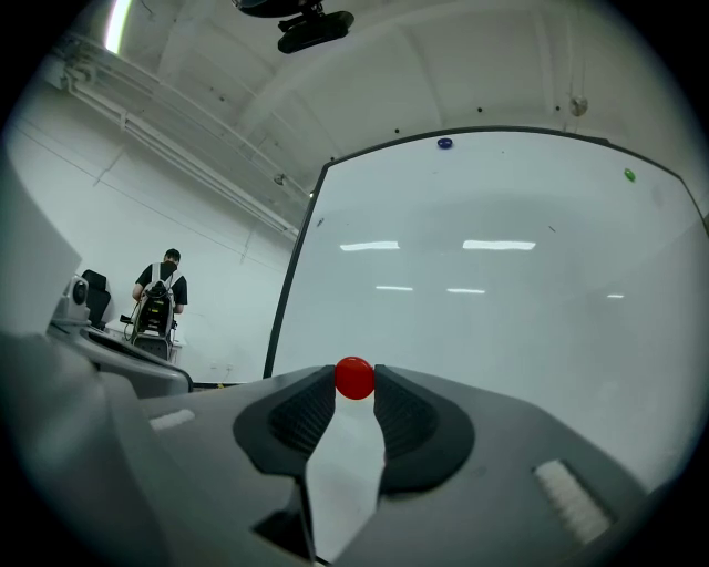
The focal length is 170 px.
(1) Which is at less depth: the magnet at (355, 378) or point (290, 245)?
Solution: magnet at (355, 378)
